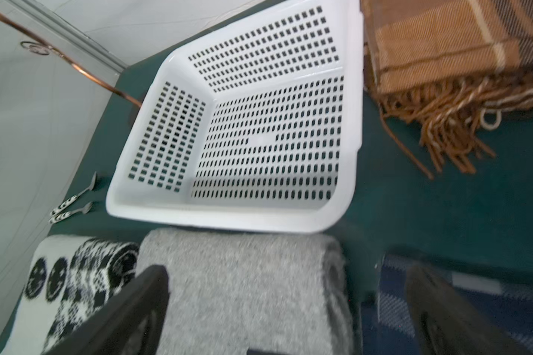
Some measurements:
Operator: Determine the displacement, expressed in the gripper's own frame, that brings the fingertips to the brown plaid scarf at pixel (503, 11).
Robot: It's 23.0 centimeters to the right, 8.4 centimeters up and 22.3 centimeters forward in the gripper's frame.
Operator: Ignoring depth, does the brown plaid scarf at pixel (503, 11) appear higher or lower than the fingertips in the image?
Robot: The brown plaid scarf at pixel (503, 11) is higher in the image.
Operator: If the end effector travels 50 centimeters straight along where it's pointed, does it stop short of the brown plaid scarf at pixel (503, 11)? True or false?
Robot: False.
